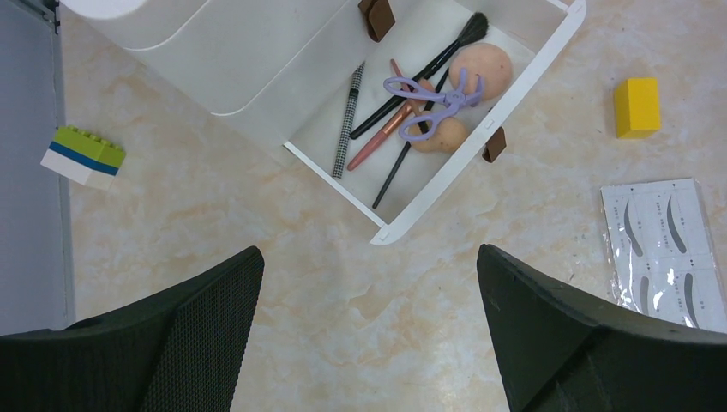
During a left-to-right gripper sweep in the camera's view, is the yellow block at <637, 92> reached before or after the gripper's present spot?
after
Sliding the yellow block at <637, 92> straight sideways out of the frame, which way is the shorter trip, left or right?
right
